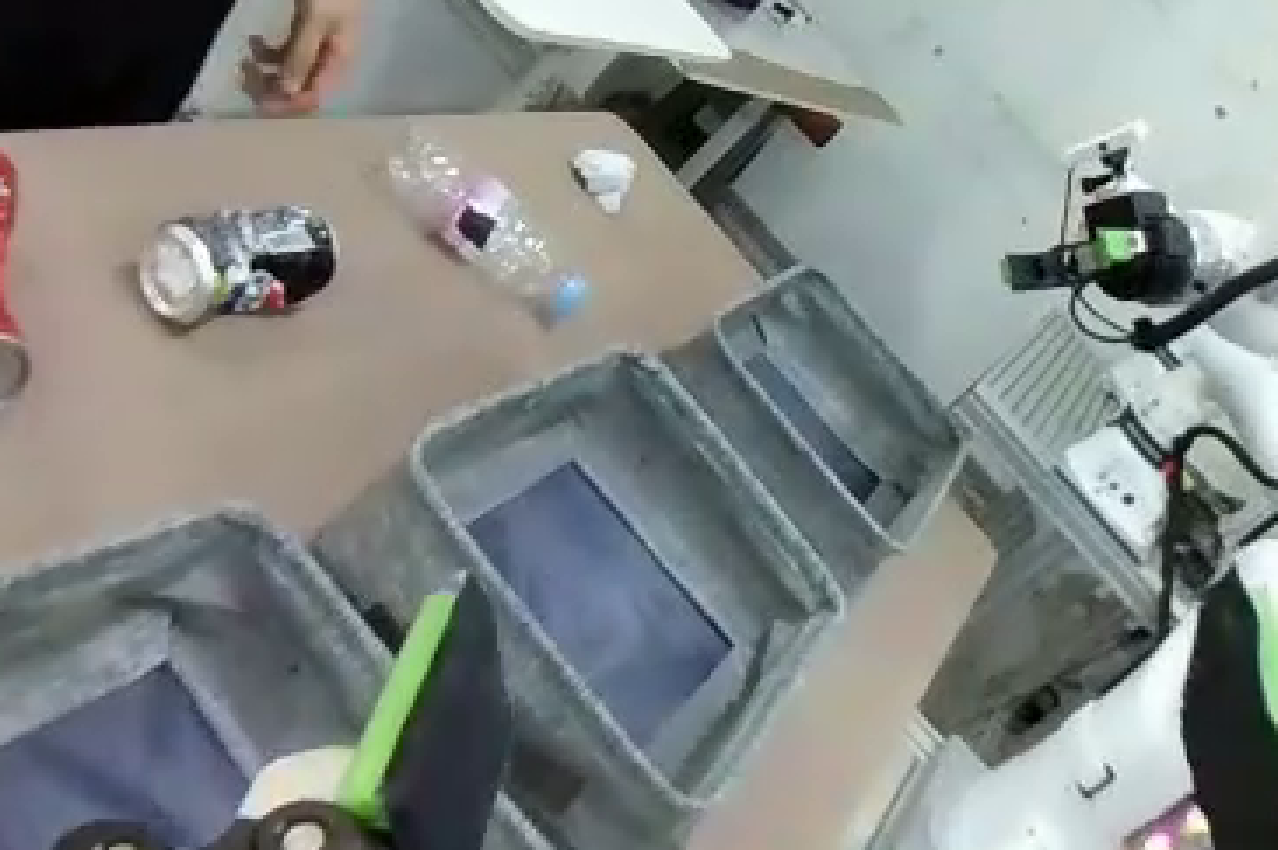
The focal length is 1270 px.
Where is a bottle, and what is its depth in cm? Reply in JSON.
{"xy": [460, 208], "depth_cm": 85.9}
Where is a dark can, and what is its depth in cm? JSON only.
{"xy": [264, 260], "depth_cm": 65.4}
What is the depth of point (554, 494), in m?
0.757
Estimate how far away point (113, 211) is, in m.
0.636
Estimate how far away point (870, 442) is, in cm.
113.6
